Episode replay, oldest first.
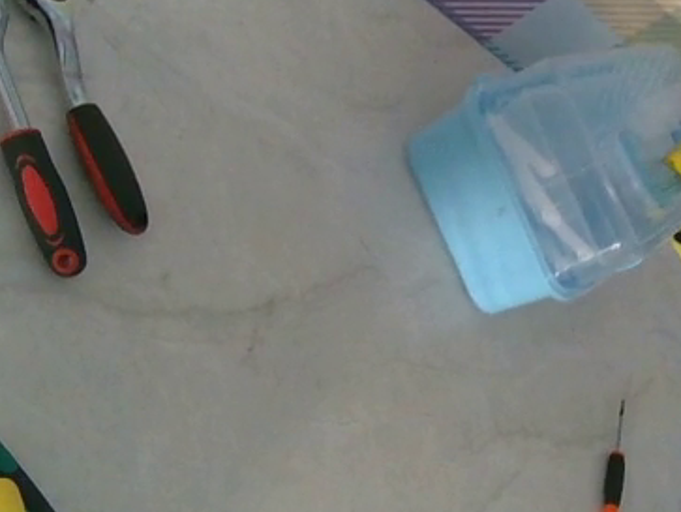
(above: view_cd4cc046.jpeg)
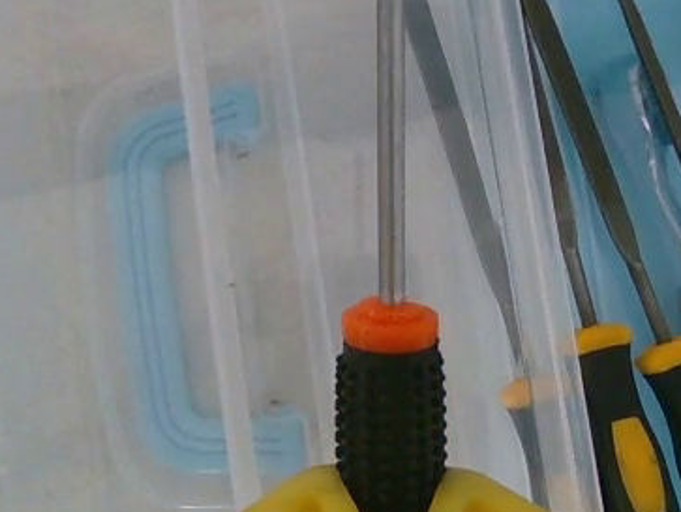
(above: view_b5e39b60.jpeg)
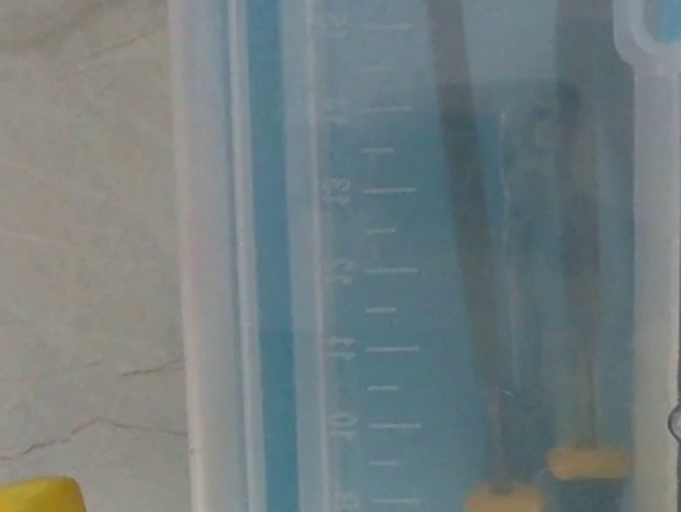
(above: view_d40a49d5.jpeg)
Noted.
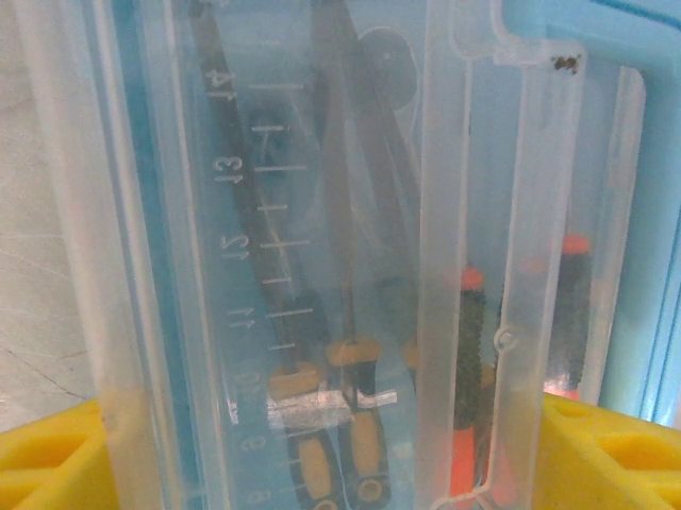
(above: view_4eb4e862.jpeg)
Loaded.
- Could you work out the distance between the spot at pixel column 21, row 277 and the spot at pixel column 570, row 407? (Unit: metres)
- roughly 0.177 m
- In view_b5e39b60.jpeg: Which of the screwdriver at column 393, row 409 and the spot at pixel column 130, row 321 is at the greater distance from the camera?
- The spot at pixel column 130, row 321, it's more distant.
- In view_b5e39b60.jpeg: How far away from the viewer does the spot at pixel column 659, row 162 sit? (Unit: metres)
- The camera is 0.257 m from the spot at pixel column 659, row 162.
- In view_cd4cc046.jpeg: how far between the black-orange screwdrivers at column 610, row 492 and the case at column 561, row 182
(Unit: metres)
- Looks like 0.247 m.
